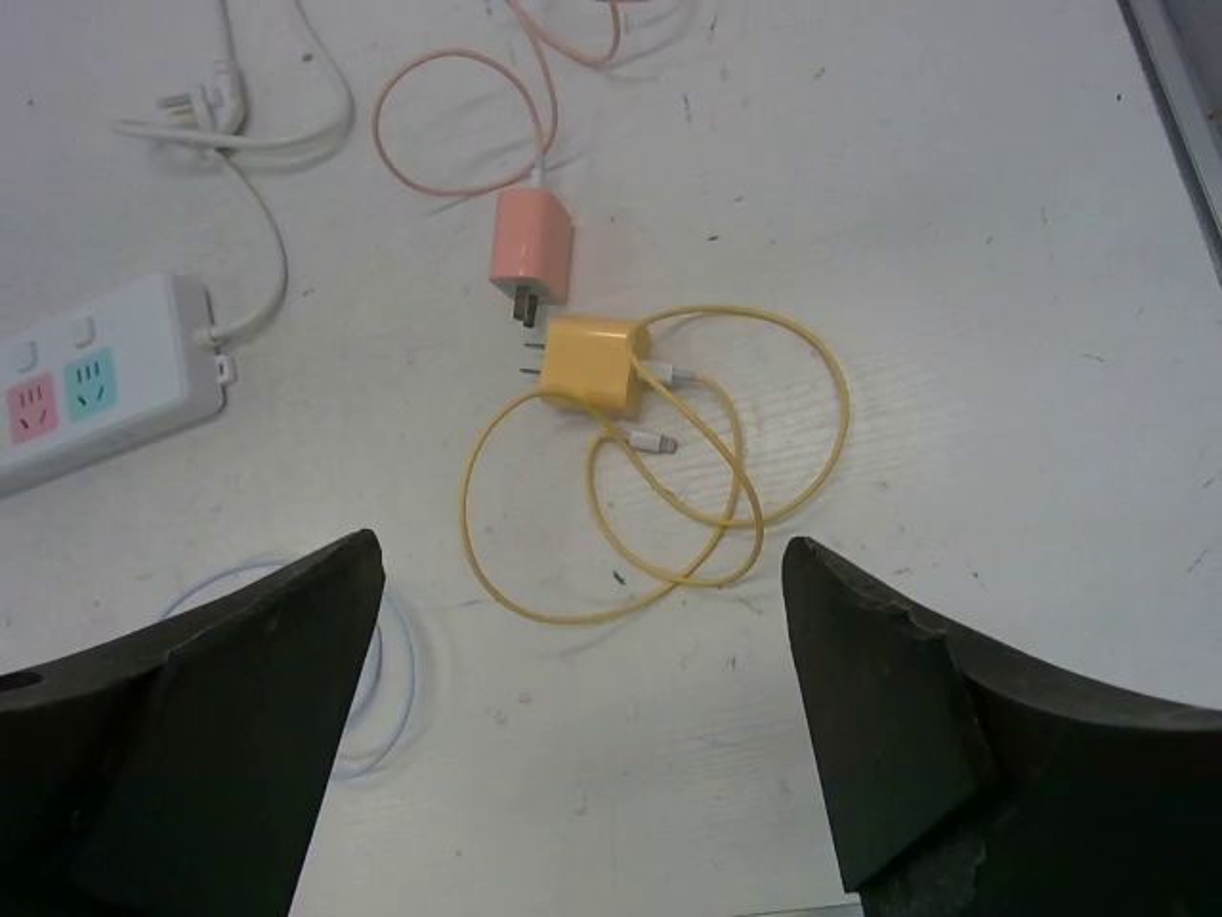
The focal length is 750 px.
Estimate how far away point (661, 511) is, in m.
0.35
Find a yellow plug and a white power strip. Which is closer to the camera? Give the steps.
Yellow plug: at (587, 354), depth: about 33.6 cm
White power strip: at (111, 373), depth: about 40.1 cm
Depths: 33.6 < 40.1
Closer to the camera: yellow plug
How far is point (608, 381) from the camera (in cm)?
33.2
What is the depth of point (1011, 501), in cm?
31.0
